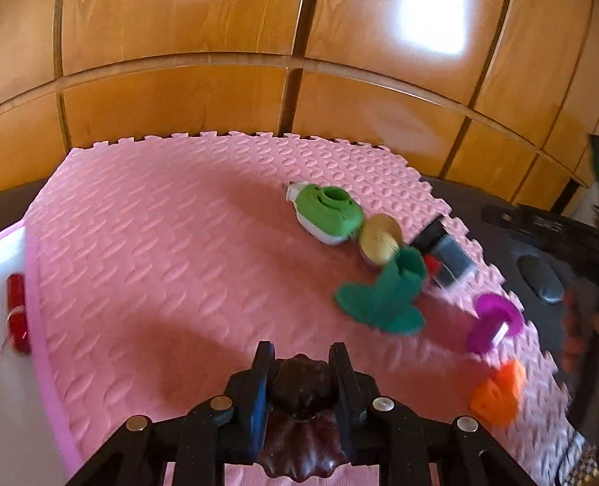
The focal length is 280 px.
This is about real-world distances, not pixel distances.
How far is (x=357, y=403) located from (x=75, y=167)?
0.435 metres

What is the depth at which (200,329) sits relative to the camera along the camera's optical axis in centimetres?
17.6

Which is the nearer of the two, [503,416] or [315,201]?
[503,416]

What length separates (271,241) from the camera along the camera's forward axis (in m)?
0.253

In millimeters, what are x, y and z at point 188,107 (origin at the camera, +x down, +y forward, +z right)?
(-215, 377, -171)

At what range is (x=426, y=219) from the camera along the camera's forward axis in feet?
1.119

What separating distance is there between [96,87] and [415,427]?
1.666 feet

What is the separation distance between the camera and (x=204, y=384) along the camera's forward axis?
0.487ft

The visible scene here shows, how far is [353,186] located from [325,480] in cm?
32.8

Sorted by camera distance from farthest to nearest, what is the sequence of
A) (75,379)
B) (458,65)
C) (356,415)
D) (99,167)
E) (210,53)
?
1. (458,65)
2. (210,53)
3. (99,167)
4. (75,379)
5. (356,415)

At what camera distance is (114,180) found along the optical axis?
28.3cm

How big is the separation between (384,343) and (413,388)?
0.138 feet

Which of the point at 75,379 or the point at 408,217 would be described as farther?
the point at 408,217

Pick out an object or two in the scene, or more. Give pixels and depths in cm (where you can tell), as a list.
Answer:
- red cylinder (18, 314)
- purple spool (496, 323): 18.6 cm
- green-and-white toy (330, 213): 24.2 cm
- dark brown ridged toy (302, 450): 7.6 cm
- black lid (428, 234): 23.3 cm
- pink foam mat (157, 254): 21.6 cm

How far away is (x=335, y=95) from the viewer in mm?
423

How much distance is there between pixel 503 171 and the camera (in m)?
0.621

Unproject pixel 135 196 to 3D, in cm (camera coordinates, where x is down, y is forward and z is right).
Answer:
(-5.5, 26.6, -17.8)

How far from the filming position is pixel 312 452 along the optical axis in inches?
3.00
